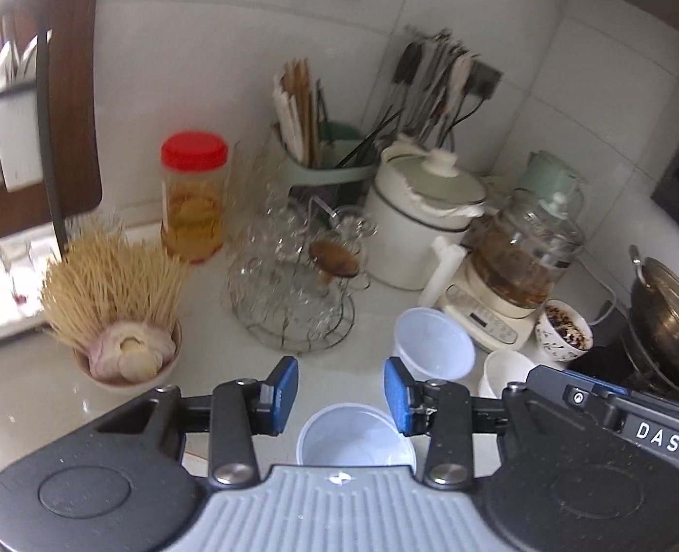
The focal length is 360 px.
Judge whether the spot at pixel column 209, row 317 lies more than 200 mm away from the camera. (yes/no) yes
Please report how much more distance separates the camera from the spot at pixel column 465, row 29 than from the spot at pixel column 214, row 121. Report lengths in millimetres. Roughly 139 mm.
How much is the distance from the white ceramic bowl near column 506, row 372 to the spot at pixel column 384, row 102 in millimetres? Best guess: 515 mm.
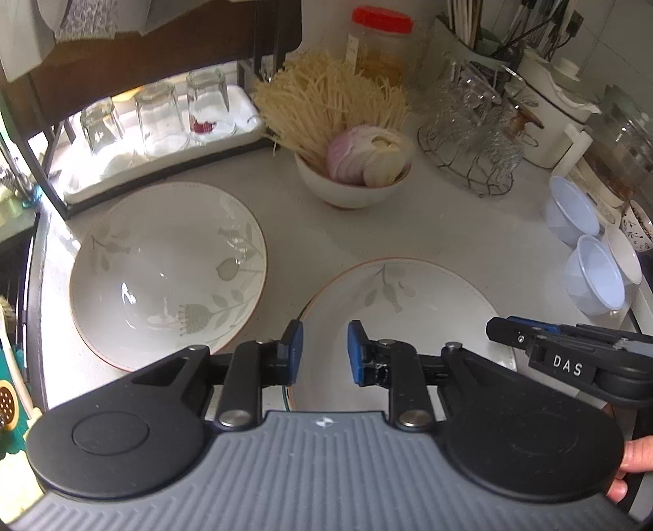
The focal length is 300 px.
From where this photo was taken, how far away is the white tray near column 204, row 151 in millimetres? 328 mm.
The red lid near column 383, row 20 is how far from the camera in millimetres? It's roughly 331 mm from the lens.
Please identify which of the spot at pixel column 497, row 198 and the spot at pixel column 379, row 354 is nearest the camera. The spot at pixel column 379, row 354, it seems.
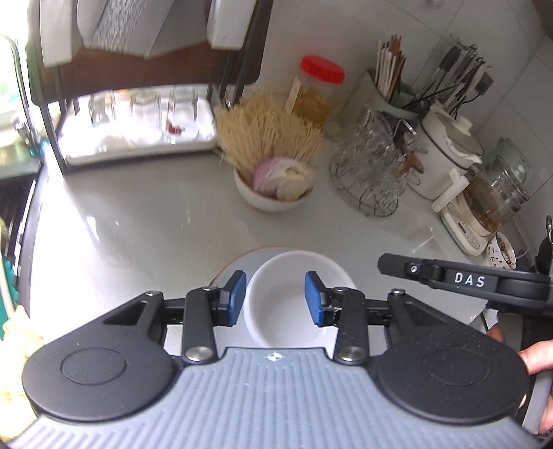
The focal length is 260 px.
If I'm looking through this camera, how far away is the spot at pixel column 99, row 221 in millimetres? It's 301 mm away.
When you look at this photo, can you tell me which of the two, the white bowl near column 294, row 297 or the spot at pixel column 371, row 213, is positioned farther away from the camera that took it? The spot at pixel column 371, row 213, by depth.
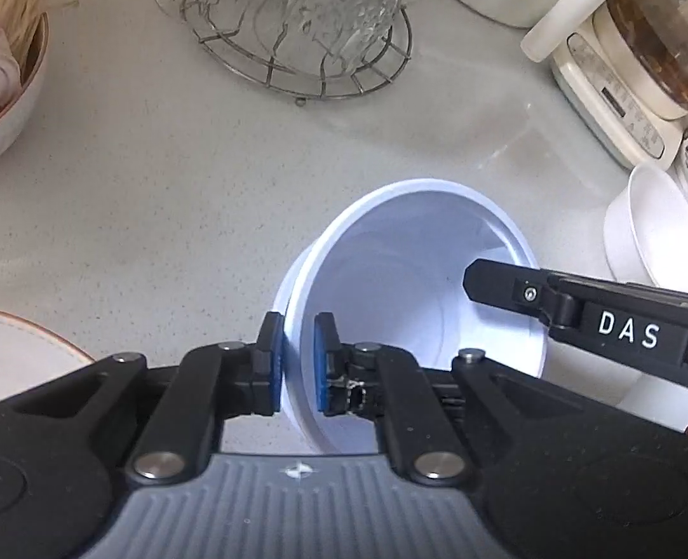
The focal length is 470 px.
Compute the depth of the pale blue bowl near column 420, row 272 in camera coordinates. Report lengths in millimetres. About 204 mm.
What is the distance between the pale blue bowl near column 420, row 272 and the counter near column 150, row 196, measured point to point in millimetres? Just about 143 mm.
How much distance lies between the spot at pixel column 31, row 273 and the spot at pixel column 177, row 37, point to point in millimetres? Looks like 173 mm.
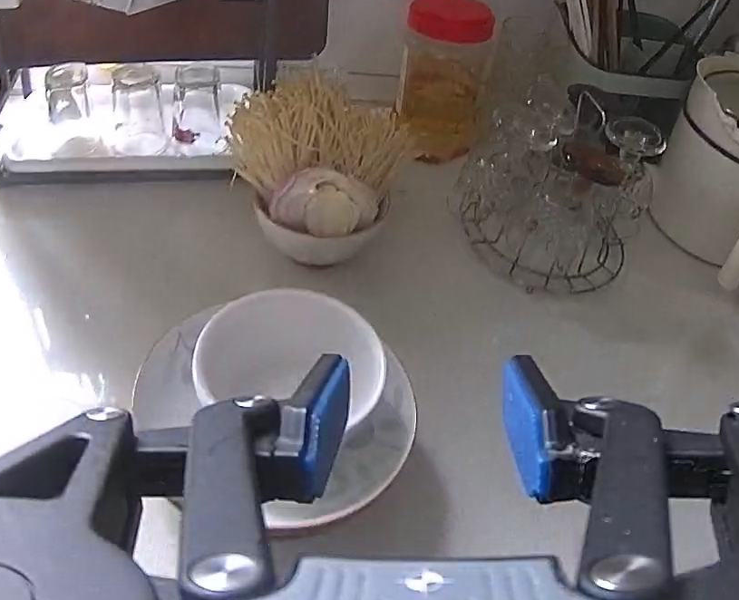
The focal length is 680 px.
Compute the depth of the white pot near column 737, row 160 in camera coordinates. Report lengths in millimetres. I'd say 597 mm.
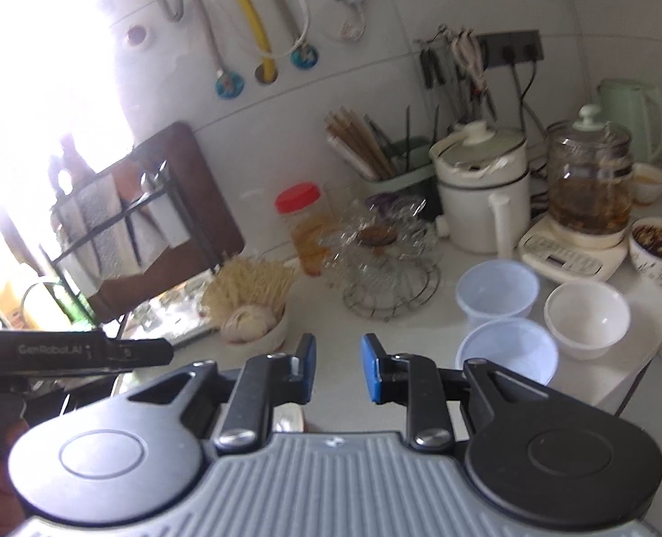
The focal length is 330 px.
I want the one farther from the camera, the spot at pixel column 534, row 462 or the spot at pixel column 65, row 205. That would be the spot at pixel column 65, row 205.
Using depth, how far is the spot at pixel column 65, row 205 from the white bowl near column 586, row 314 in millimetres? ~845 mm
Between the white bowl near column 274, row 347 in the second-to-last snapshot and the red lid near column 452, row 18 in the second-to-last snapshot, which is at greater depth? The red lid lies farther out.
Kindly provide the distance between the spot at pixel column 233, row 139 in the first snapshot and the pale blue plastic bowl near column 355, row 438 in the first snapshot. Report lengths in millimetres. Around 461 mm.
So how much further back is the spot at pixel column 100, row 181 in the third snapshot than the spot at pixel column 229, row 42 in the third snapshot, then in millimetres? My estimate is 54 mm.
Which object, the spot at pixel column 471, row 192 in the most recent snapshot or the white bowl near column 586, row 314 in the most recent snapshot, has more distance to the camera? The spot at pixel column 471, row 192 in the most recent snapshot is deeper.
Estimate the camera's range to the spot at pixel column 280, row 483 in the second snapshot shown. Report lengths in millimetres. Close to 41 mm.
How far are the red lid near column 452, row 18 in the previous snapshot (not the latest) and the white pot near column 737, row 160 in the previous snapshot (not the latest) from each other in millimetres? Just about 330 mm.
